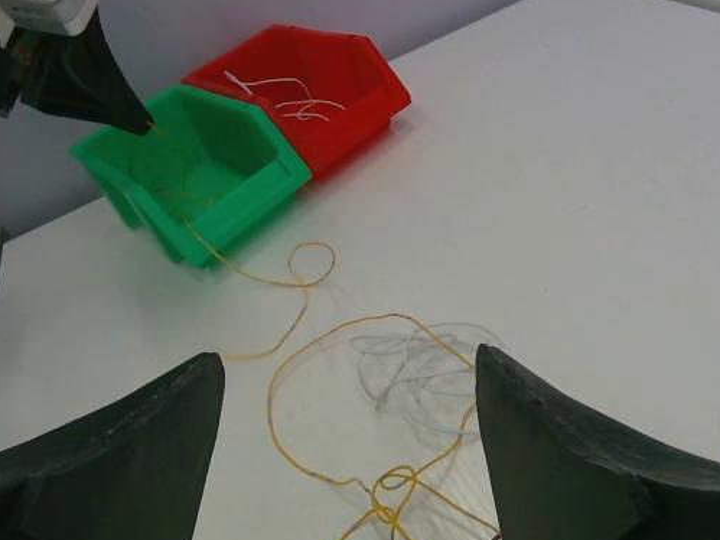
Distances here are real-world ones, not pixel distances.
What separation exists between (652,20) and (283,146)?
38.0 centimetres

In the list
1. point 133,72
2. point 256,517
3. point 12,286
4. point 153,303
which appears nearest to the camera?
point 256,517

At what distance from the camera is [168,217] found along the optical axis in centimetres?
41.2

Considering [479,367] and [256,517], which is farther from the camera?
[256,517]

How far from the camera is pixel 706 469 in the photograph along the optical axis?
0.228 ft

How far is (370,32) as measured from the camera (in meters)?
0.636

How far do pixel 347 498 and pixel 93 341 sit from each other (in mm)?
249

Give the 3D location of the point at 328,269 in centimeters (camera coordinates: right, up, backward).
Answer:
(-2.2, 0.0, -40.8)

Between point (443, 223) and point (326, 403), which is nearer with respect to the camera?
point (326, 403)

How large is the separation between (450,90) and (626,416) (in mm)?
374

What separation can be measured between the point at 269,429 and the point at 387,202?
20.3 centimetres

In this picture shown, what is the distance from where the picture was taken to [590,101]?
18.62 inches

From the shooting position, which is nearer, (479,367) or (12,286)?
(479,367)

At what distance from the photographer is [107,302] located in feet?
1.495

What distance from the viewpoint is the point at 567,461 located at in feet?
0.261

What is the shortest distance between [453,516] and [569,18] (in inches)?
21.04

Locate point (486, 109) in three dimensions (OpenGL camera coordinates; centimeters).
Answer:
(11.3, 14.2, -50.8)

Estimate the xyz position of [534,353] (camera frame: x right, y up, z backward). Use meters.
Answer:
(0.096, -0.046, -0.310)

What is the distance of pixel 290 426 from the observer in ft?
1.046

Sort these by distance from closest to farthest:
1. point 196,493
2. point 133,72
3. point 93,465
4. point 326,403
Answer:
point 93,465
point 196,493
point 326,403
point 133,72

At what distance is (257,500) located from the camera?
0.955 ft

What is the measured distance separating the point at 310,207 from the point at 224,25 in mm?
234

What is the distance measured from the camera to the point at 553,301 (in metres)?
0.332
